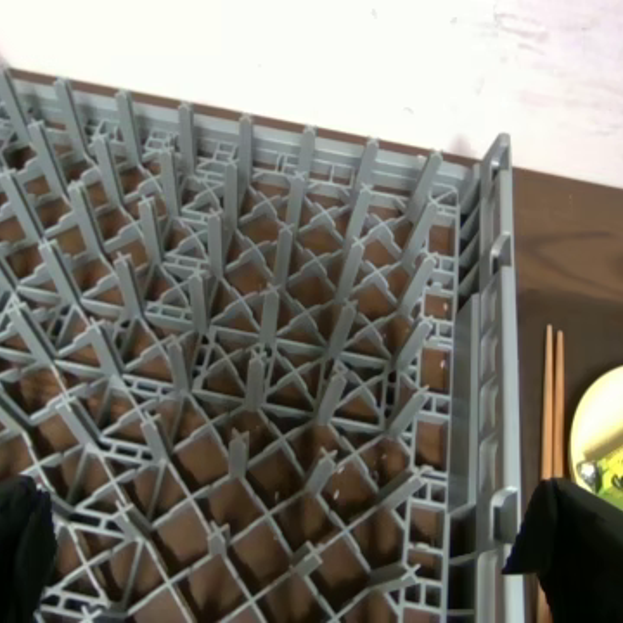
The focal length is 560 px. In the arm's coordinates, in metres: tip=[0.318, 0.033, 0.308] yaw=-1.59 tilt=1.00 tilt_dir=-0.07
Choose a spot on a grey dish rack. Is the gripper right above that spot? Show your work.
Grey dish rack: at (147, 303)
Spot straight below the gripper: (233, 613)
Offset right in the picture: about -0.082 m
Offset up in the picture: about 0.220 m
Picture right, in the arm's axes = (cos(yaw), sin(yaw)) = (cos(-1.59), sin(-1.59)) = (-0.019, -1.000)
Picture up, in the arm's axes = (-sin(yaw), cos(yaw)) = (1.000, -0.019)
Move = offset right * picture right + offset up * picture up = -0.082 * (-0.019, -1.000) + 0.220 * (1.000, -0.019) = (0.222, 0.078) m
Target = tip + move = (0.318, 0.033) + (0.222, 0.078) = (0.540, 0.111) m
Length of the move = sqrt(0.222^2 + 0.078^2) = 0.235 m
Lined up (within 0.02 m)? 0.235 >= 0.02, so no
